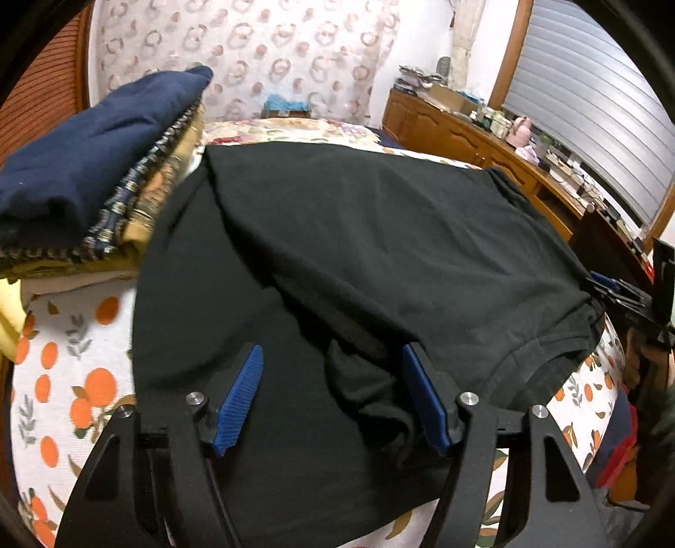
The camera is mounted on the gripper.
depth of the point at [175, 152]
[meters] No need to be exact. 0.18 meters
what depth is the point at [336, 372] at
[meters] No need to be exact. 0.12 meters
Is the point at [398, 161] or is the point at [138, 243] the farther one from the camera? the point at [398, 161]
Can you tell how far the point at [368, 141] is from the camera (meters)? No need to be exact. 1.14 meters
